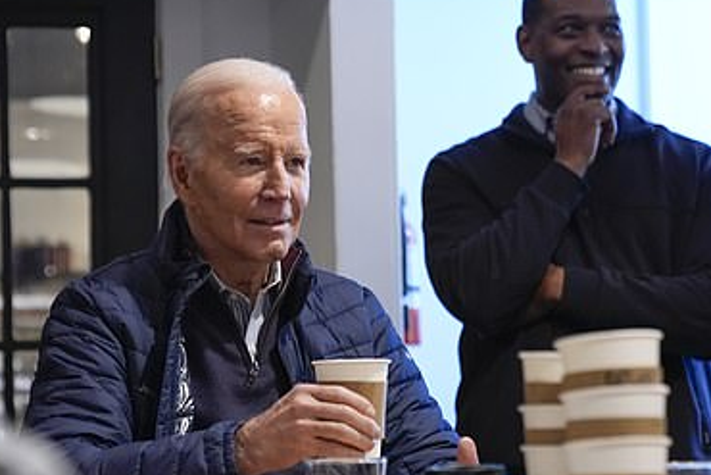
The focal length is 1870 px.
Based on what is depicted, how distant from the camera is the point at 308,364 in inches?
110

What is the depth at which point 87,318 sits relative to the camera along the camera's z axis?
2722mm

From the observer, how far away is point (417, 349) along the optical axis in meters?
5.04

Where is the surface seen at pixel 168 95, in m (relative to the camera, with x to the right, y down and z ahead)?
(-0.44, -0.34, 4.40)

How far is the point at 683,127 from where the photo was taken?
17.3 ft

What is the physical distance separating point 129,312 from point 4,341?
1.70 meters

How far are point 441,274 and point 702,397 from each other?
1.80 feet

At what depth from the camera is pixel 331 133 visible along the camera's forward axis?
4.02m

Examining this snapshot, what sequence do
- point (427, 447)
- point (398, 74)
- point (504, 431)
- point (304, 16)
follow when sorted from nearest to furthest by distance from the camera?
point (427, 447) < point (504, 431) < point (304, 16) < point (398, 74)

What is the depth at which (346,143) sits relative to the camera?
4021 millimetres

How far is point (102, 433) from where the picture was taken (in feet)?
8.49

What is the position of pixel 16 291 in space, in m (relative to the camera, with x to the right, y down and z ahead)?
(-0.80, 0.13, 4.40)

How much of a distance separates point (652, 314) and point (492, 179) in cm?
49

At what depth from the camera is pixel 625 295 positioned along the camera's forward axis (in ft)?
11.4

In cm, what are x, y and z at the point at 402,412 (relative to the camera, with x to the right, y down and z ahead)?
(7, 26, 279)

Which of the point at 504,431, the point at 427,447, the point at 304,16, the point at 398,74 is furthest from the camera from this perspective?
the point at 398,74

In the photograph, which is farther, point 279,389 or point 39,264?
point 39,264

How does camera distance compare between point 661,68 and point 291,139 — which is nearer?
point 291,139

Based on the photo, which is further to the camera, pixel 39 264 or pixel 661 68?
pixel 661 68

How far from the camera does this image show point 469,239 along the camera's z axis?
3.59 meters

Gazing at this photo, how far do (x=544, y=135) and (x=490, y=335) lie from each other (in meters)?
0.47

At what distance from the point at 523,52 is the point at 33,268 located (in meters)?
1.30

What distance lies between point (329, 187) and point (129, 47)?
0.72m
